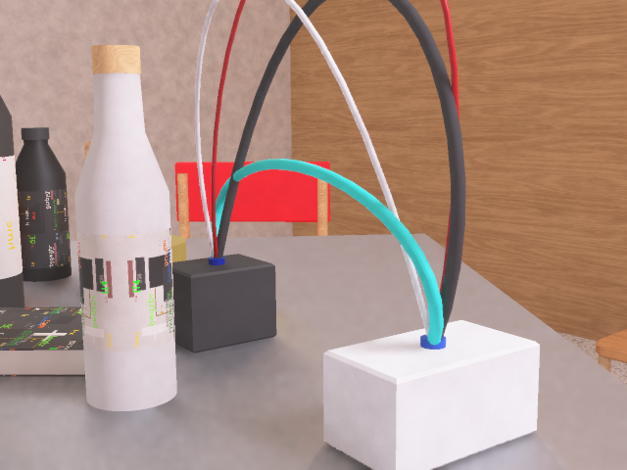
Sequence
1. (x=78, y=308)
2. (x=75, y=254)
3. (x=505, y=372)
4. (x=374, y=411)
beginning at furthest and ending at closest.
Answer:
1. (x=75, y=254)
2. (x=78, y=308)
3. (x=505, y=372)
4. (x=374, y=411)

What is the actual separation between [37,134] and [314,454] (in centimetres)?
58.5

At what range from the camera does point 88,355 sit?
51.3cm

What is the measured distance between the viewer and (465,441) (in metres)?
0.434

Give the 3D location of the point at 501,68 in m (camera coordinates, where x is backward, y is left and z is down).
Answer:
(-3.571, -0.847, -0.754)

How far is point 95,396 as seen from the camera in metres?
0.514

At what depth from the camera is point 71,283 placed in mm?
881

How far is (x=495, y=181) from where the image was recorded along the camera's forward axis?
3.665 meters

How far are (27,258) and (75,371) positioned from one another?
35.2 cm

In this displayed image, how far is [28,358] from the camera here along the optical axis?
0.576 m

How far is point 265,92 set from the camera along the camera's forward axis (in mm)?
606

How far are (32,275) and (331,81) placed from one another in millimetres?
3667

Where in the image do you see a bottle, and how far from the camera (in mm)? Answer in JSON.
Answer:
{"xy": [42, 210], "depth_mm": 881}

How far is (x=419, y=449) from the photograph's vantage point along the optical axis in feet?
1.356

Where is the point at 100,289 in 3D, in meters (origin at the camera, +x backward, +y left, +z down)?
(-0.497, 0.134, 0.034)

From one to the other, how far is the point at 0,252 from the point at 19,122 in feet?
10.449

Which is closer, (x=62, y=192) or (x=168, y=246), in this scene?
(x=168, y=246)

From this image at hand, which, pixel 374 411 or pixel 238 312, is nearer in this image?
pixel 374 411
